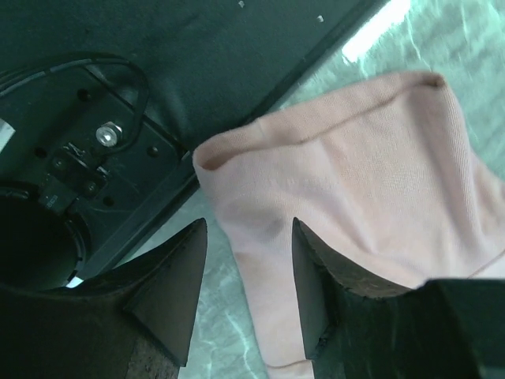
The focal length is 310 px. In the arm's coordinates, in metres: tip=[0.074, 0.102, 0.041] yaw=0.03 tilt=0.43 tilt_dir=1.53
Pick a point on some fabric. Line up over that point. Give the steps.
Fabric: pixel (372, 162)
Going straight down, the gripper lands at: (247, 208)
Offset right in the picture: about 0.071 m
Offset up in the picture: about 0.018 m
Picture right, in the arm's axes = (cos(yaw), sin(yaw)) = (cos(0.03), sin(0.03)) = (1.000, 0.030)
Picture up, in the arm's axes = (-sin(yaw), cos(yaw)) = (-0.030, 1.000)
Move = offset right * picture right + offset up * picture up = 0.071 * (1.000, 0.030) + 0.018 * (-0.030, 1.000) = (0.070, 0.020) m
Goal = tip + move = (0.074, 0.102) + (0.070, 0.020) = (0.144, 0.122) m
Length of the move = sqrt(0.070^2 + 0.020^2) = 0.073 m
Lined up before moving (within 0.02 m)? 0.073 >= 0.02, so no
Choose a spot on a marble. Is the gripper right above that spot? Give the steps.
Marble: pixel (450, 37)
Going straight down, the gripper lands at: (247, 208)
Offset right in the picture: about 0.100 m
Offset up in the picture: about 0.082 m
Picture right, in the arm's axes = (cos(yaw), sin(yaw)) = (cos(0.03), sin(0.03)) = (1.000, 0.030)
Picture up, in the arm's axes = (-sin(yaw), cos(yaw)) = (-0.030, 1.000)
Move = offset right * picture right + offset up * picture up = 0.100 * (1.000, 0.030) + 0.082 * (-0.030, 1.000) = (0.098, 0.085) m
Goal = tip + move = (0.074, 0.102) + (0.098, 0.085) = (0.172, 0.187) m
Length of the move = sqrt(0.098^2 + 0.085^2) = 0.130 m
Lined up (within 0.02 m)? 0.130 >= 0.02, so no
